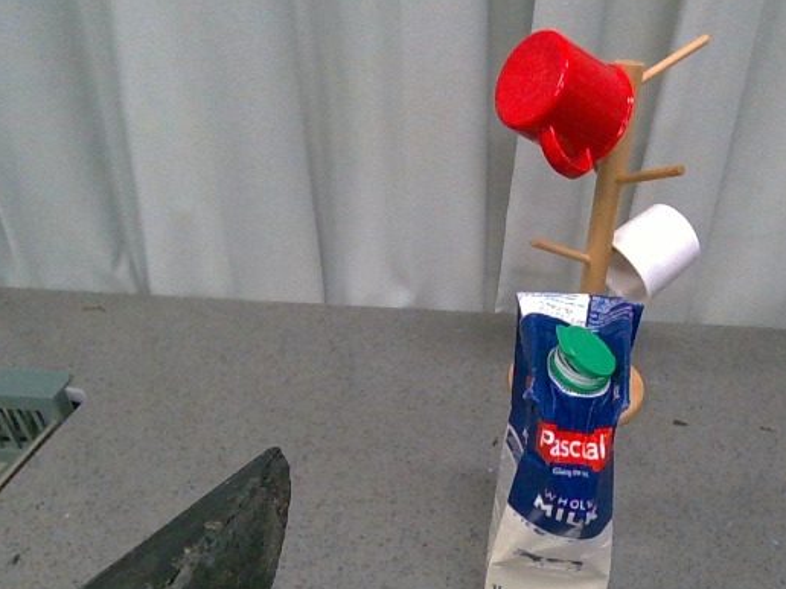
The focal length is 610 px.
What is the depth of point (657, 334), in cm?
69.6
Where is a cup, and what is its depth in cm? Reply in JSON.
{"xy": [562, 99], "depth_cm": 38.3}
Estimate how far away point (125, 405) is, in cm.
54.1
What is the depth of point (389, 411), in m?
0.552
